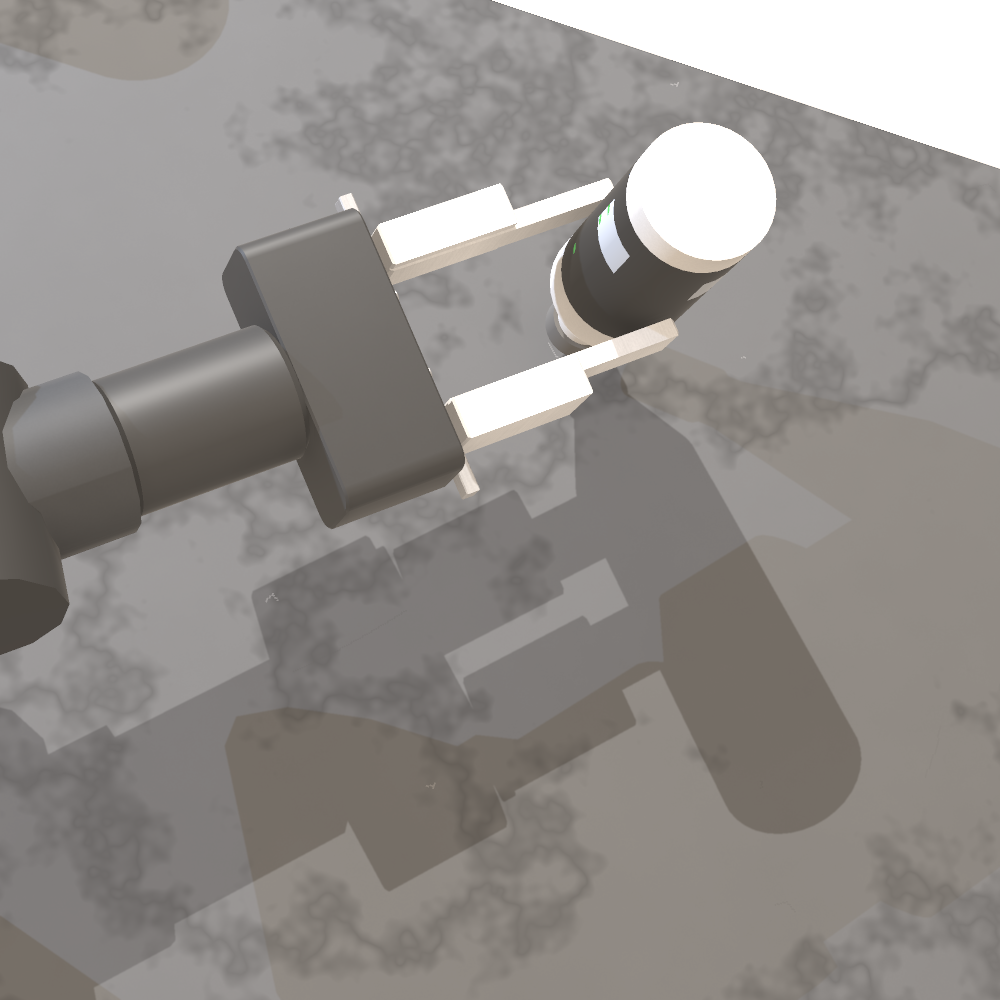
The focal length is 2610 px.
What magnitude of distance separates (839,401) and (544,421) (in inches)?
7.10

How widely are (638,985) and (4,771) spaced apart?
0.905ft

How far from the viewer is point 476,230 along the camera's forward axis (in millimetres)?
1055

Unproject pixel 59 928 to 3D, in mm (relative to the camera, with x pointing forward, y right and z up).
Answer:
(1056, -178, -173)

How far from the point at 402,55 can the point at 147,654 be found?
32.3 centimetres

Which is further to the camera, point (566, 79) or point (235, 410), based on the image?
point (566, 79)

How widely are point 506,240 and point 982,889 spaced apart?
339 mm

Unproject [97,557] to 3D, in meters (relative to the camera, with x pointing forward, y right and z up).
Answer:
(1.121, -0.173, -0.025)

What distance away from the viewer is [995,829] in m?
1.11

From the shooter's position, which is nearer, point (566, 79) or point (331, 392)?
point (331, 392)

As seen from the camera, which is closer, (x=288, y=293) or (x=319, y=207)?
(x=288, y=293)

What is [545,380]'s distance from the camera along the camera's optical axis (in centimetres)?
104.7

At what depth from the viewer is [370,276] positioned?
40.60 inches

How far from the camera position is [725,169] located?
1013mm

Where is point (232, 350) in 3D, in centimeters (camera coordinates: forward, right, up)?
(100.9, -10.3, 5.8)

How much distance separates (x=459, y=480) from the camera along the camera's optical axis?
41.02 inches

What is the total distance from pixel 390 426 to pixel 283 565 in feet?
0.44

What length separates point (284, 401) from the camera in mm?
1006

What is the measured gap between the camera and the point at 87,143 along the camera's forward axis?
1201mm

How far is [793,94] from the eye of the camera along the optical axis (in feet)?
7.47

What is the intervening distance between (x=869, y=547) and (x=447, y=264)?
23.6 centimetres
